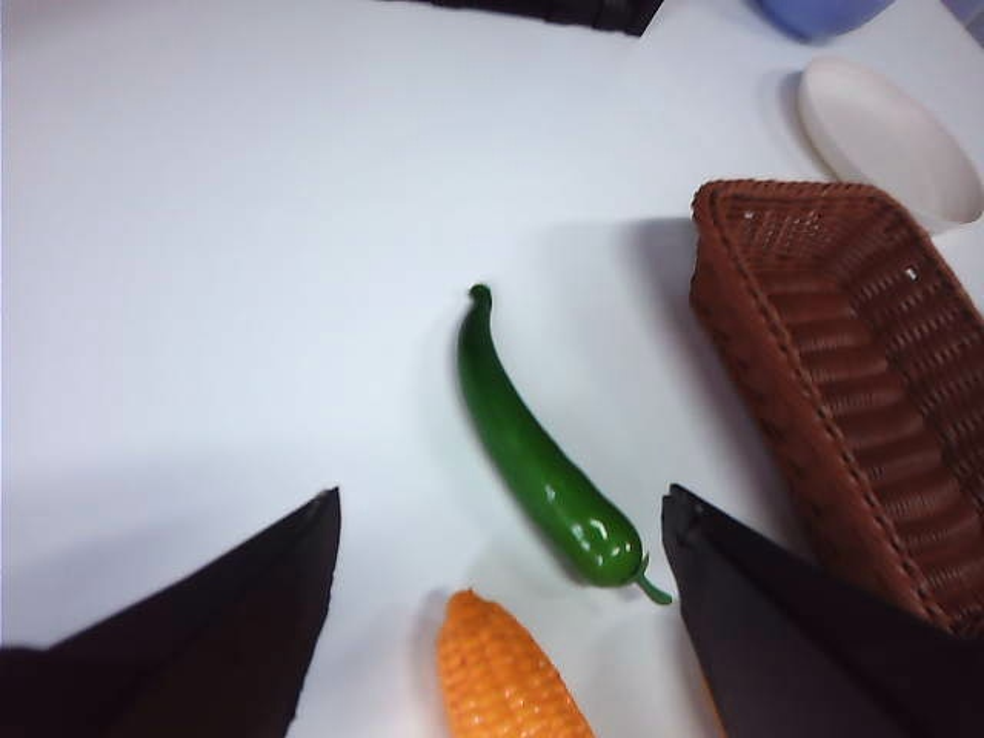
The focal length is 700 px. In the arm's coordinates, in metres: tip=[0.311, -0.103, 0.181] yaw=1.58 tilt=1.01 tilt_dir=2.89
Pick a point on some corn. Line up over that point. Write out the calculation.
Corn: at (501, 677)
Spot straight below the gripper: (340, 676)
Offset right in the picture ~ 0.044 m
Offset up in the picture ~ -0.006 m
Picture right, in the arm's axes = (cos(yaw), sin(yaw)) = (cos(1.58), sin(1.58)) = (-0.009, 1.000)
Picture up, in the arm's axes = (-sin(yaw), cos(yaw)) = (-1.000, -0.009)
Move = offset right * picture right + offset up * picture up = 0.044 * (-0.009, 1.000) + (-0.006) * (-1.000, -0.009) = (0.006, 0.044) m
Goal = tip + move = (0.311, -0.103) + (0.006, 0.044) = (0.317, -0.059) m
Distance to move = sqrt(0.006**2 + 0.044**2) = 0.044 m
Lined up to begin with (within 0.02 m)? 0.044 >= 0.02, so no
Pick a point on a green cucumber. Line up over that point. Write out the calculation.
Green cucumber: at (538, 454)
Spot straight below the gripper: (340, 676)
Offset right in the picture ~ 0.065 m
Offset up in the picture ~ 0.083 m
Picture right, in the arm's axes = (cos(yaw), sin(yaw)) = (cos(1.58), sin(1.58)) = (-0.009, 1.000)
Picture up, in the arm's axes = (-sin(yaw), cos(yaw)) = (-1.000, -0.009)
Move = offset right * picture right + offset up * picture up = 0.065 * (-0.009, 1.000) + 0.083 * (-1.000, -0.009) = (-0.084, 0.064) m
Goal = tip + move = (0.311, -0.103) + (-0.084, 0.064) = (0.227, -0.039) m
Distance to move = sqrt((-0.084)**2 + 0.064**2) = 0.106 m
Lined up to begin with (within 0.02 m)? 0.106 >= 0.02, so no
